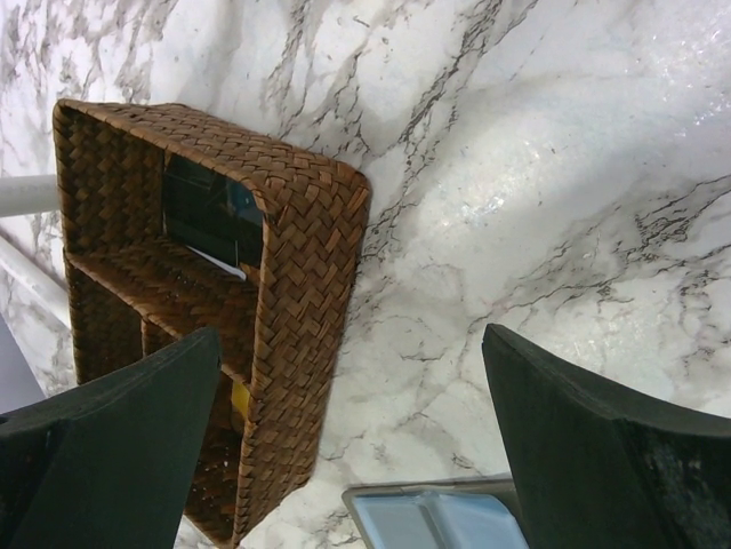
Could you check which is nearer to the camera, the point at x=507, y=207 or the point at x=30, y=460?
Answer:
The point at x=30, y=460.
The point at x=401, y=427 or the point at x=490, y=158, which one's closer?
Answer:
The point at x=490, y=158.
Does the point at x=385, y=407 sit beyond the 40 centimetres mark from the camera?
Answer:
No.
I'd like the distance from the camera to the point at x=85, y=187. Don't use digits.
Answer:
Thirty centimetres.
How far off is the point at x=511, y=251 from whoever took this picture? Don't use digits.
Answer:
Twenty-two centimetres.
